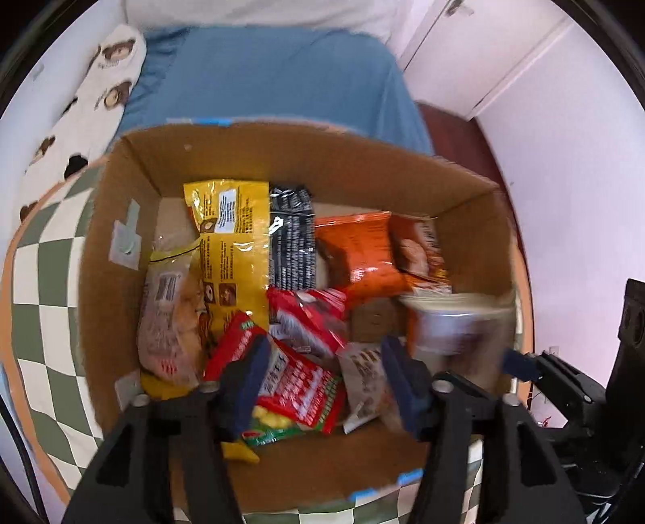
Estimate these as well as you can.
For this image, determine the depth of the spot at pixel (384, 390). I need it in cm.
20.9
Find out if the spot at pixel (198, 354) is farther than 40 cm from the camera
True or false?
false
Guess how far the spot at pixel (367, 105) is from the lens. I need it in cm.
77.7
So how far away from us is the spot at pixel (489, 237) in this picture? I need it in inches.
8.3
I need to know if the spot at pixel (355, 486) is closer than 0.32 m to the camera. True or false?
true
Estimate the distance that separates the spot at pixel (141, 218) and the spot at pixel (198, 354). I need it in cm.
12.3
